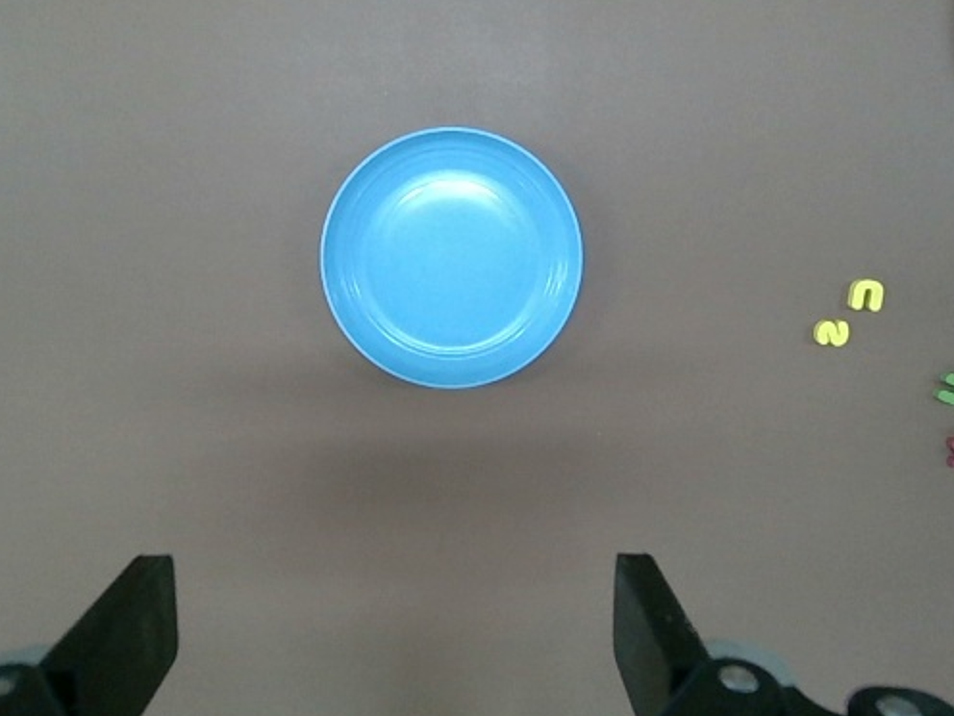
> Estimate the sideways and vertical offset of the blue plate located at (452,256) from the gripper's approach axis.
1.6 centimetres to the right, 5.1 centimetres up
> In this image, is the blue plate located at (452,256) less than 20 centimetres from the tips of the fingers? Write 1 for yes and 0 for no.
0
